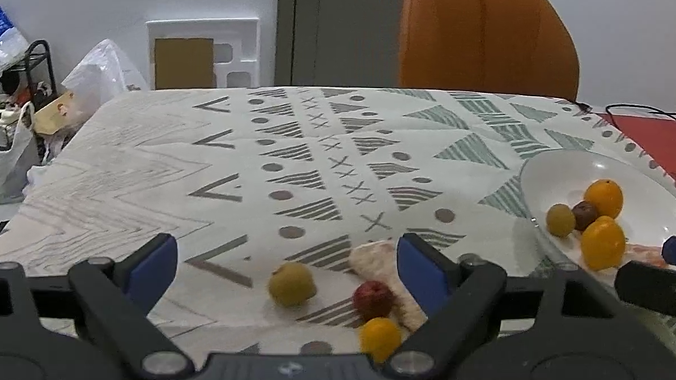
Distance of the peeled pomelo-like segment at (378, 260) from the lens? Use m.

Approximately 0.265 m

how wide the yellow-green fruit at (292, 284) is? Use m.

Approximately 0.029 m

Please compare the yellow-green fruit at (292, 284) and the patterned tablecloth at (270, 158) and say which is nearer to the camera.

The yellow-green fruit

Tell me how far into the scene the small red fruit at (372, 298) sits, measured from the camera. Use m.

Approximately 0.232 m

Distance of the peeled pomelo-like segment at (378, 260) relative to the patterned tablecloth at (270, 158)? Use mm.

Approximately 159 mm

